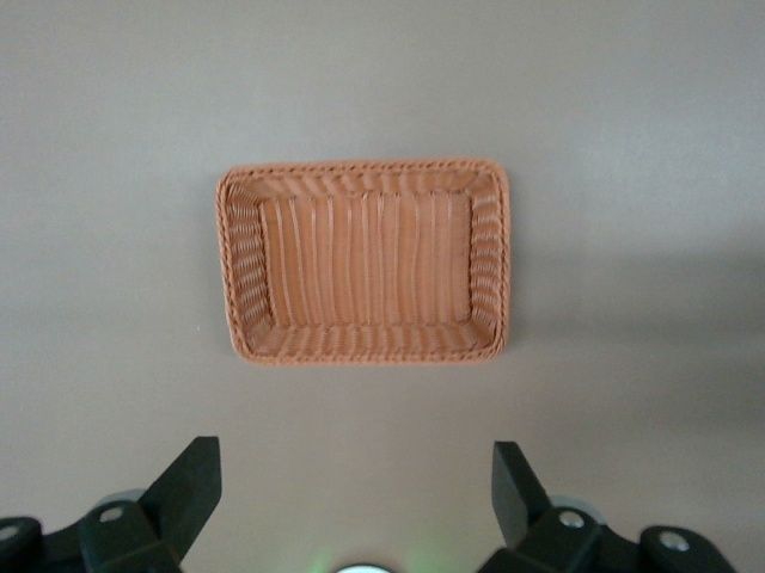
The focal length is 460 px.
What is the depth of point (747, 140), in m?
0.573
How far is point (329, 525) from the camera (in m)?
0.694
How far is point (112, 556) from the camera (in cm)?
9.2
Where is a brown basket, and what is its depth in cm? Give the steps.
Location: (356, 262)
Endpoints: (223, 262), (509, 260)
Size in the image = √((509 − 223)² + (262 − 260)²) = 286 px
Real size ≈ 34.4 cm
Distance from the camera = focal length × real size / size in the image = 460 × 34.4 / 286 = 55.3 cm
